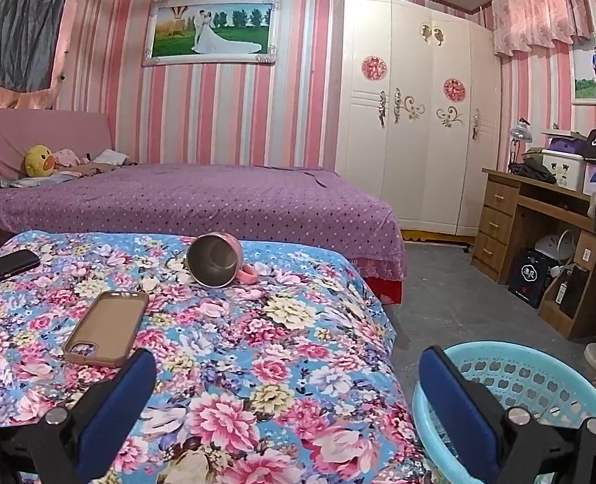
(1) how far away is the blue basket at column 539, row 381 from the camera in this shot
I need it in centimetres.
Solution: The camera is 29.4 centimetres from the blue basket at column 539, row 381.
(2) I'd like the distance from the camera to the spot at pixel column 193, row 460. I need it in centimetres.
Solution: About 18.4 centimetres from the camera.
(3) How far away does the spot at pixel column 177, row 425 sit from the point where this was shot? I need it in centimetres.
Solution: I'd estimate 21.1 centimetres.
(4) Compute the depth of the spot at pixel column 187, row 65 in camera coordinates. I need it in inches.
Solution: Approximately 105.2 inches.
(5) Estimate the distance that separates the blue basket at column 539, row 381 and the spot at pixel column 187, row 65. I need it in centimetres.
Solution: Roughly 334.5 centimetres.
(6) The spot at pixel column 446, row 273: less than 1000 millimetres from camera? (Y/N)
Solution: N
